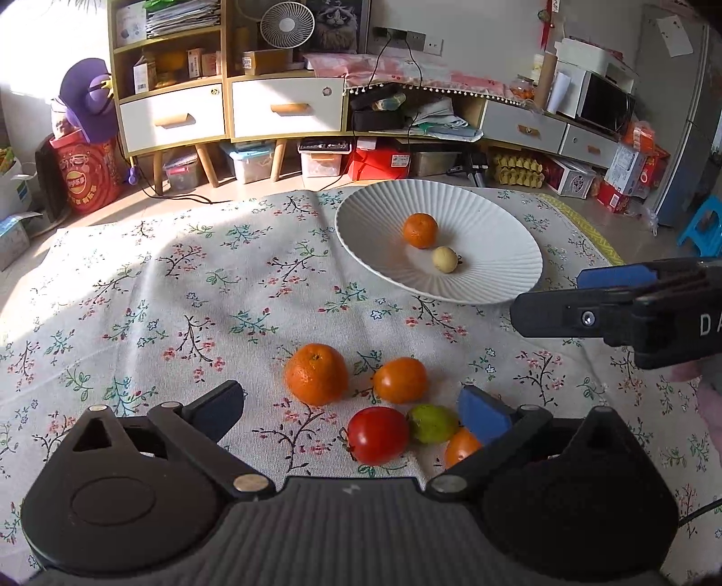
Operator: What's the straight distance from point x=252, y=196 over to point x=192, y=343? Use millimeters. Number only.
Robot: 950
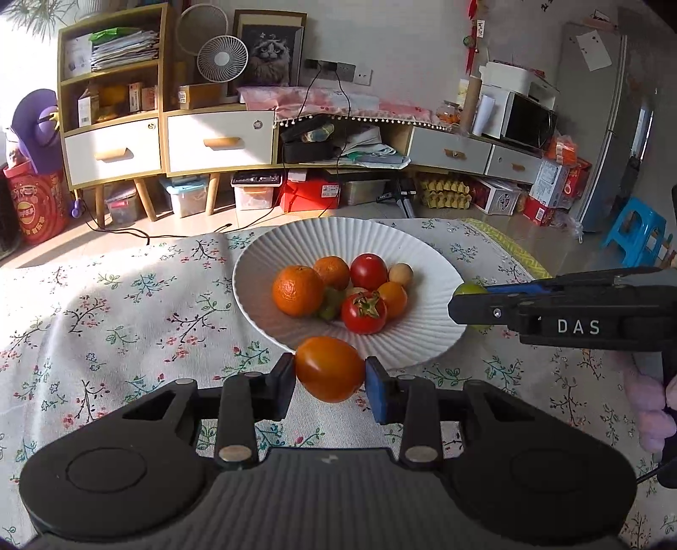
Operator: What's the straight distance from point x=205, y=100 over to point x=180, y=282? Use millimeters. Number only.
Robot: 864
